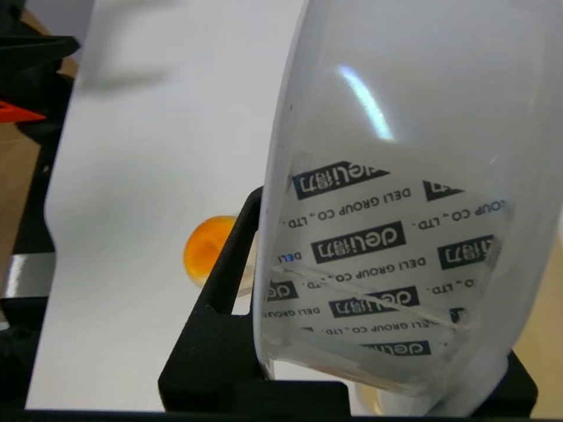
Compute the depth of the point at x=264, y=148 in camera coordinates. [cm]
About 34.1 centimetres.

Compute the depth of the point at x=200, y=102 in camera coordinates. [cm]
About 37.2 centimetres.

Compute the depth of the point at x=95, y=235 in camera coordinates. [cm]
About 33.9 centimetres.

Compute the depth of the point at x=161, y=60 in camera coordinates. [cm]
About 40.1 centimetres.

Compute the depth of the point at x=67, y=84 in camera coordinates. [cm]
About 40.4 centimetres.

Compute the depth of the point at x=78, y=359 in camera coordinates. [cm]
About 30.2 centimetres.

